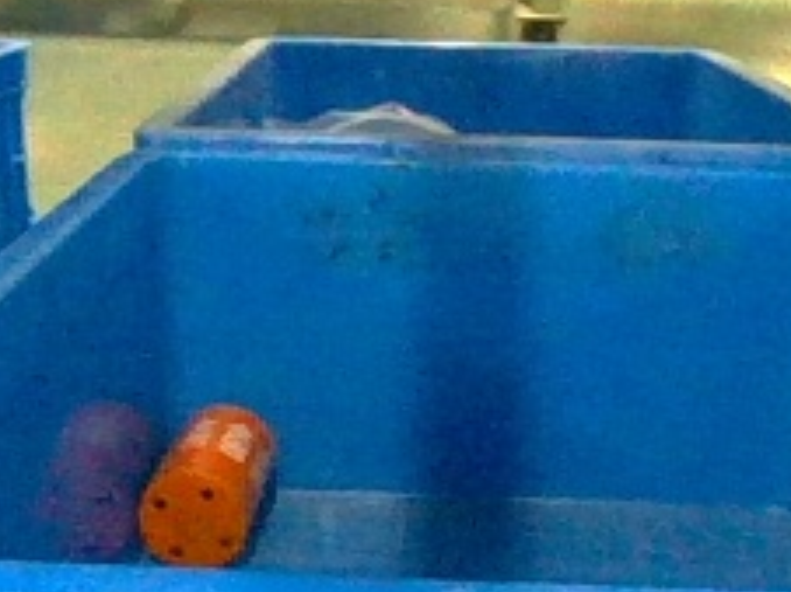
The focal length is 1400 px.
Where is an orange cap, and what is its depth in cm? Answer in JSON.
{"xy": [201, 506], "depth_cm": 54.7}
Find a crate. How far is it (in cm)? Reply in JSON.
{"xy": [736, 537], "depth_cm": 62.3}
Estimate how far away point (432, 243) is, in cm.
60.7
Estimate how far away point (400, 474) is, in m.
0.643
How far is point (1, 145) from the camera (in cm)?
97.4
